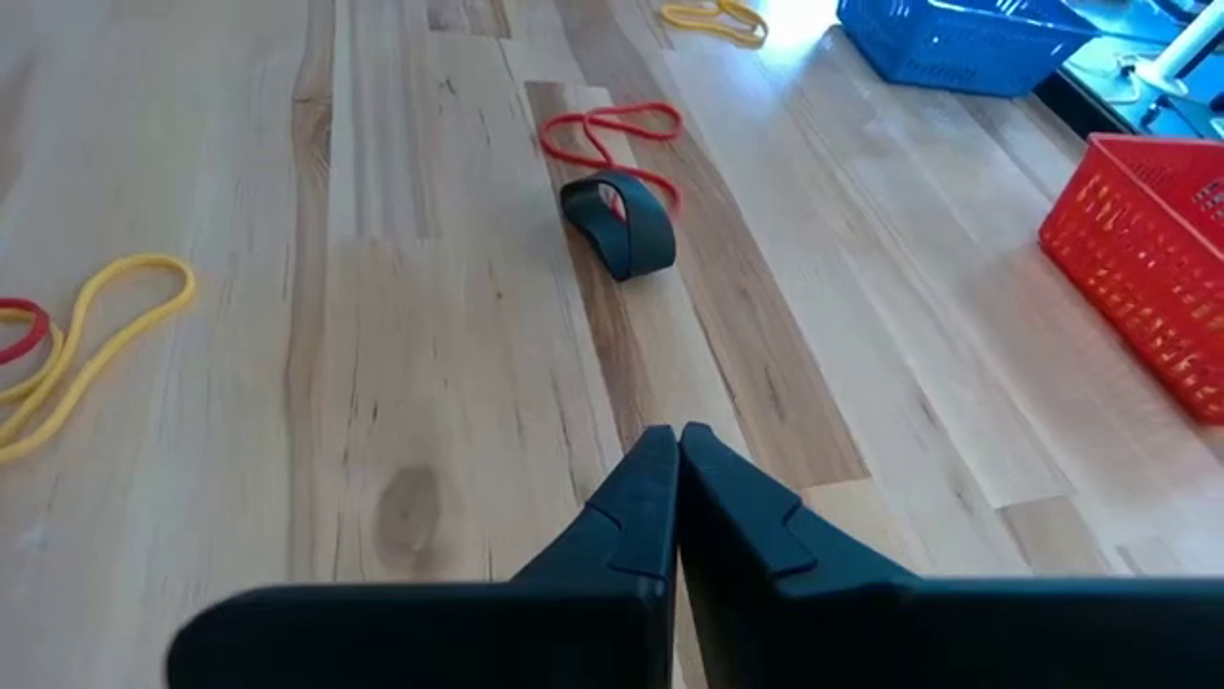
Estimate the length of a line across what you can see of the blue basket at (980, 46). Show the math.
Actual size: about 14.5 cm
Edges: (859, 48), (1077, 48)
Size in pixels = 1077 - 859 = 218 px
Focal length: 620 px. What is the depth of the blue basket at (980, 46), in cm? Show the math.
Distance from the camera = focal length * actual size / size in pixels = 620 * 14.5 / 218 = 41.2 cm
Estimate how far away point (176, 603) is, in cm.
14.3
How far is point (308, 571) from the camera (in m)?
0.155
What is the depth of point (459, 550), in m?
0.167
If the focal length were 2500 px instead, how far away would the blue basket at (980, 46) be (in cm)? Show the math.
Distance from the camera = focal length * actual size / size in pixels = 2500 * 14.5 / 218 = 166.3 cm
